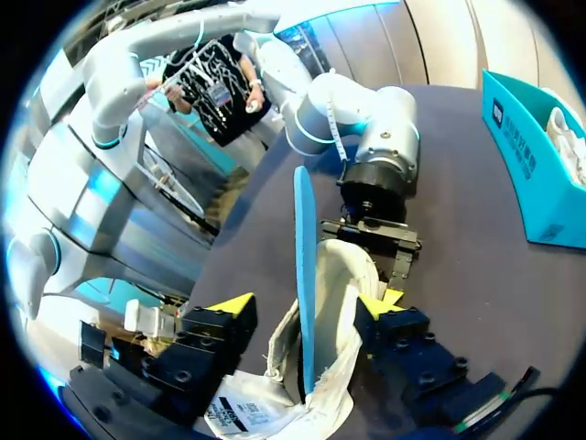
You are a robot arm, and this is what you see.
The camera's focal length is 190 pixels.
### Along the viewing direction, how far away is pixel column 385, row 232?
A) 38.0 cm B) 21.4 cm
B) 21.4 cm

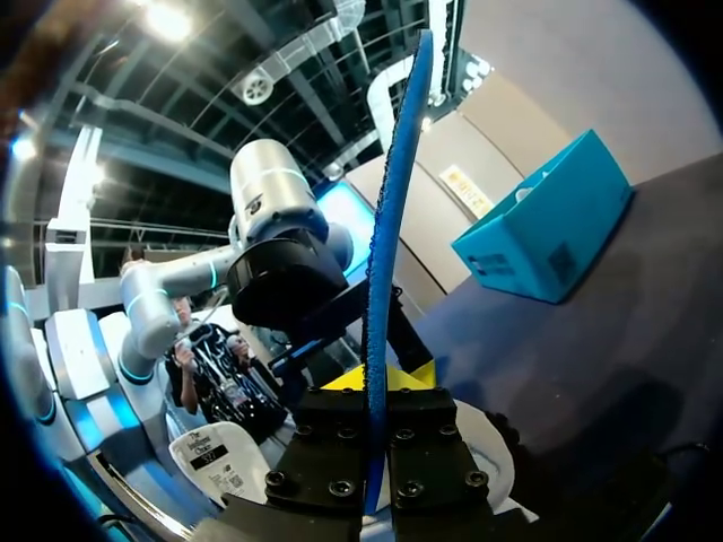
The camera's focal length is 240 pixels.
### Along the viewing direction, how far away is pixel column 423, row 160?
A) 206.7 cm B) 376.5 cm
A) 206.7 cm

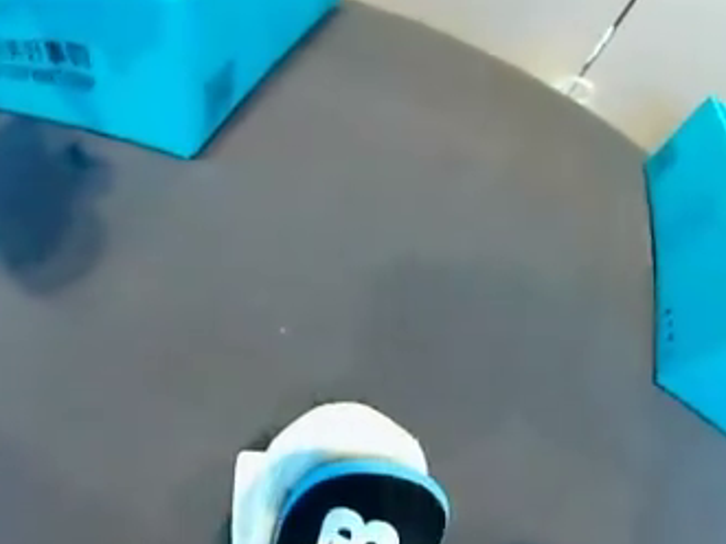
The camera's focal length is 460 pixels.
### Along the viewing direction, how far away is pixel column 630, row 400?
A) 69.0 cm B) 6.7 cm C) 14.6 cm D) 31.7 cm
D) 31.7 cm

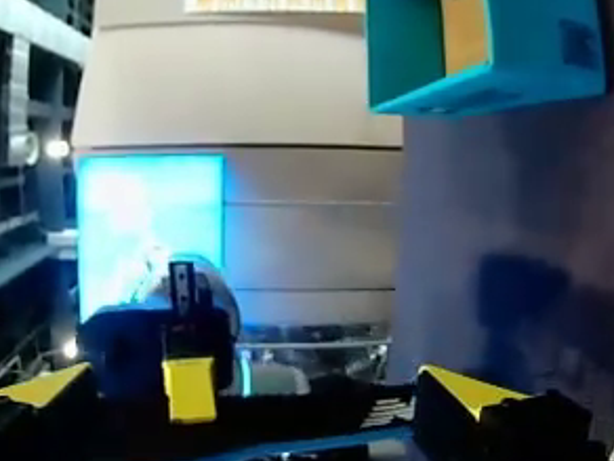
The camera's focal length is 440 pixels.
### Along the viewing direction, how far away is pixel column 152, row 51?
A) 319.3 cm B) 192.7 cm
B) 192.7 cm

